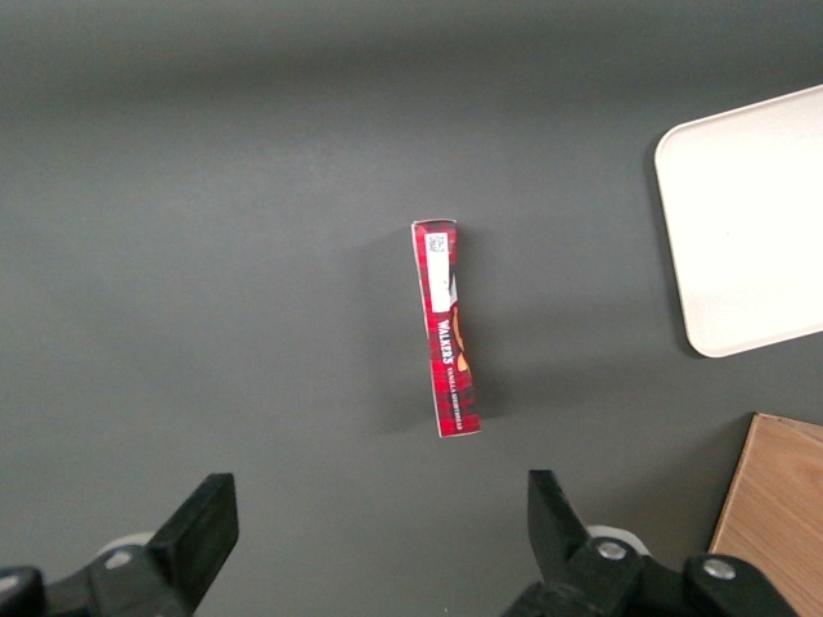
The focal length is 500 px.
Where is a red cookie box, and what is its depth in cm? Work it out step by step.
Pixel: (448, 329)
Opposite edges: (433, 219), (459, 435)
Size in the image = sqrt((459 - 433)^2 + (435 - 219)^2) = 218 px
Real size ≈ 21.2 cm
Depth = focal length * real size / size in the image = 500 * 21.2 / 218 = 48.6 cm
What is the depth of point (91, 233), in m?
0.562
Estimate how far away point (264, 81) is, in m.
0.535
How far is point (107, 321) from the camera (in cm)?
57.9
